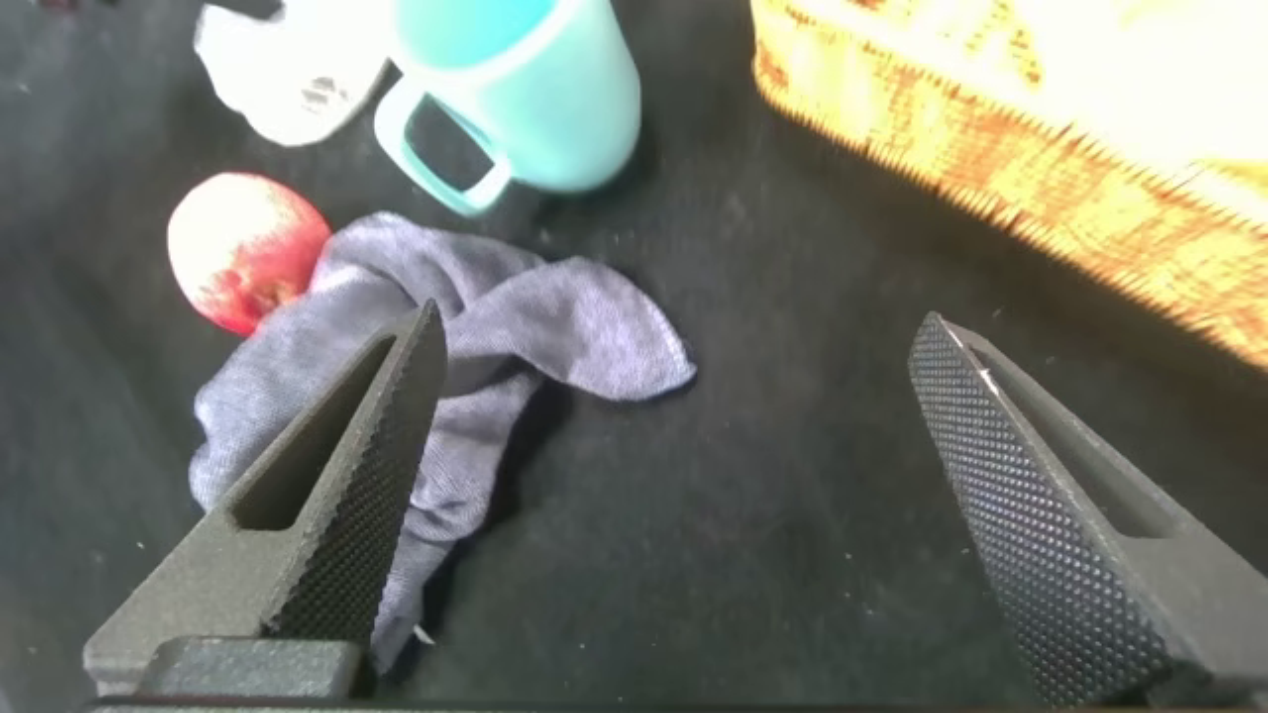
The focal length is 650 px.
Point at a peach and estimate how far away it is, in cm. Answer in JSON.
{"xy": [242, 248], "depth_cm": 27.7}
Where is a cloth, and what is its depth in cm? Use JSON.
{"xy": [476, 357], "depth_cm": 25.6}
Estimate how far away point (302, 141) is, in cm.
35.8
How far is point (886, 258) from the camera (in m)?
0.251
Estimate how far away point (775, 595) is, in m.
0.234
